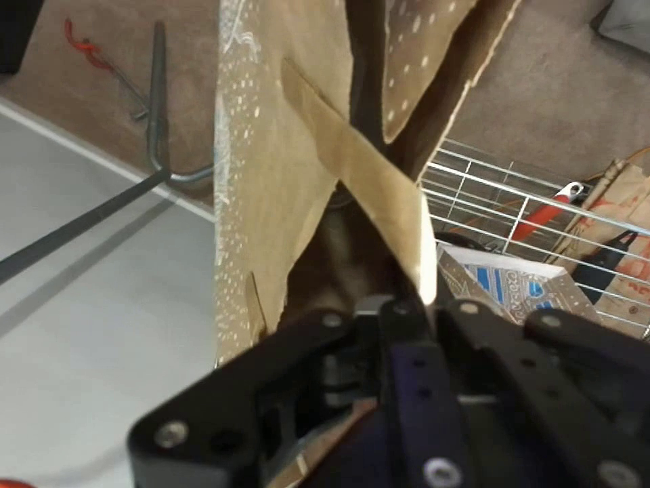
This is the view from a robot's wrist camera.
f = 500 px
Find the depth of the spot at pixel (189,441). approx. 0.09 m
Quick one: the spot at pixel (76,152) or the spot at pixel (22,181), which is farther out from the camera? the spot at pixel (76,152)
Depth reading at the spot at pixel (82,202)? approx. 1.30 m
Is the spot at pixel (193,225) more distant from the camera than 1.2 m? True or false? true
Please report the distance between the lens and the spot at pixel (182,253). approx. 1.32 m
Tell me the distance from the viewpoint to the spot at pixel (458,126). approx. 1.60 m
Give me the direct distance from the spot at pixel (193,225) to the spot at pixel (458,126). approx. 0.89 m
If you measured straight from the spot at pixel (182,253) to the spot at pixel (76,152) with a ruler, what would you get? approx. 0.57 m
